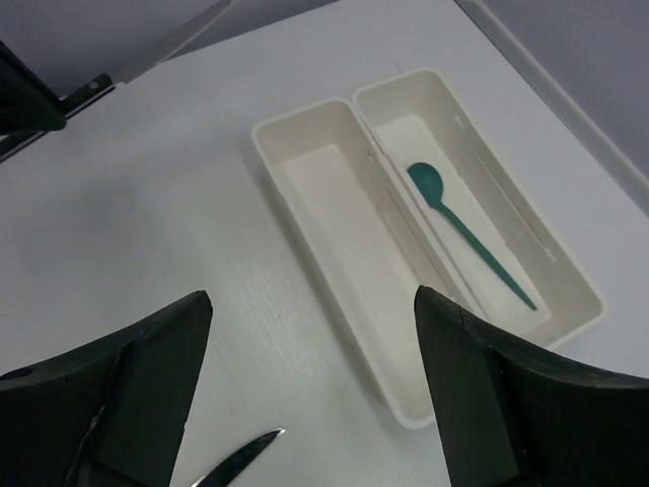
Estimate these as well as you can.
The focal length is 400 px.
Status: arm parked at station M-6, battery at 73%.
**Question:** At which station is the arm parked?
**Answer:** Station M-6

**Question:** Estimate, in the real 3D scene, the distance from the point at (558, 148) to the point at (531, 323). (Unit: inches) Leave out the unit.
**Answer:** 8.0

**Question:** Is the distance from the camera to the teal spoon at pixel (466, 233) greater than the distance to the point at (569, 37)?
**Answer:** no

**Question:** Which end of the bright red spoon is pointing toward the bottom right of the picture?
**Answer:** The spoon is teal rather than red, and its handle end points toward the bottom right.

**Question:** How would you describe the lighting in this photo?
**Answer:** Dim and rather flat

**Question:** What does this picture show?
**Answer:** Two dark gripper fingers reach over a pale surface holding two long white bins side by side, one with a teal spoon inside, and a dark pointed object lies near the bottom edge.

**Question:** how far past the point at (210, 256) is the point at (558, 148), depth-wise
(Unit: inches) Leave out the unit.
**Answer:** 2.9

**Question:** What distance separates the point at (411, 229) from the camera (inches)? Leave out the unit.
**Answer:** 13.3

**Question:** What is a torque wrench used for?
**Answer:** It tightens a bolt or nut to a specific torque.

